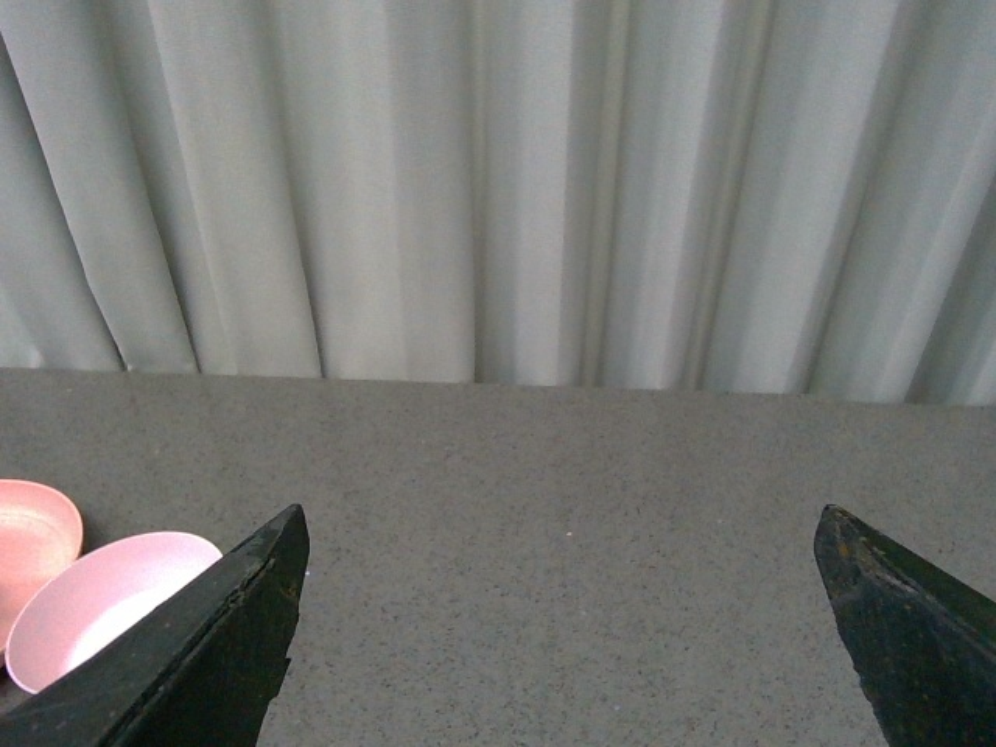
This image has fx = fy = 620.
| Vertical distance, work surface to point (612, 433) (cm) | 0.0 |
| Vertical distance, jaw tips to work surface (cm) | 29.0 |
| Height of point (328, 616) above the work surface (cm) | 0.0 |
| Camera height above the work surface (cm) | 36.0 |
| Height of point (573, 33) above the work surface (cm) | 35.1 |
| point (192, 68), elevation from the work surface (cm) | 32.3 |
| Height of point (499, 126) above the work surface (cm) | 27.2 |
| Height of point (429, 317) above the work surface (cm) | 8.0 |
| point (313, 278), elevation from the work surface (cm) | 11.9 |
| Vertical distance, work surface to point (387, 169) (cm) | 23.7 |
